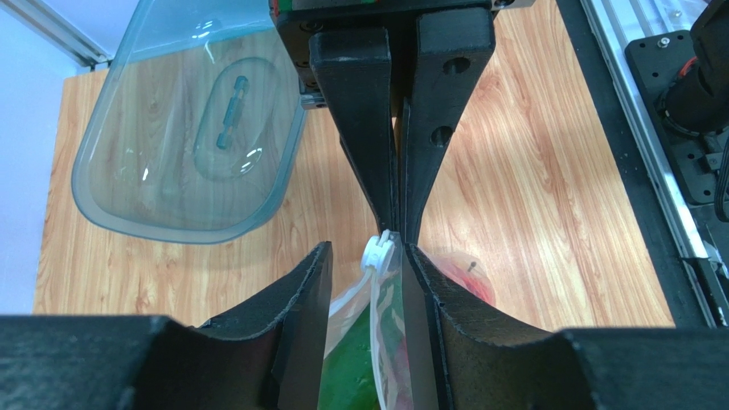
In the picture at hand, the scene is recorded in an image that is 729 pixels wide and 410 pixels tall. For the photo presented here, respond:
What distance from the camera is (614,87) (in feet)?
1.40

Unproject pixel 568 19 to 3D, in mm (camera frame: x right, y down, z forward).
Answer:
(249, -236, 457)

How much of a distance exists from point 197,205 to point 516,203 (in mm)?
378

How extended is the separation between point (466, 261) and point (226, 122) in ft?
1.13

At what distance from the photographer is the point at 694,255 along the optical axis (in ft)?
1.18

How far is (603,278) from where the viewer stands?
36.6cm

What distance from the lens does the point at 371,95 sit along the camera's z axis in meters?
0.12

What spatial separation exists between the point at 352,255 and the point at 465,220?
130 mm

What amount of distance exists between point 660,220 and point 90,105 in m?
0.74

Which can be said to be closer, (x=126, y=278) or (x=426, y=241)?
(x=426, y=241)

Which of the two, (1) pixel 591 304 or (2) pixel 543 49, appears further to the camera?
(2) pixel 543 49

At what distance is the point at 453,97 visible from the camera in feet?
0.40

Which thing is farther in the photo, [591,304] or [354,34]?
[591,304]

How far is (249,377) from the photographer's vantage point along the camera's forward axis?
52 millimetres

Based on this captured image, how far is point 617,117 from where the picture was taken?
41.6cm

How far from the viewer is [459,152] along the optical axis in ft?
1.40

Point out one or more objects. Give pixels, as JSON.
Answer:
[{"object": "tray", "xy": [111, 205]}]

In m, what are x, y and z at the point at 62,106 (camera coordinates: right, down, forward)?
(-0.453, -0.150, 0.539)
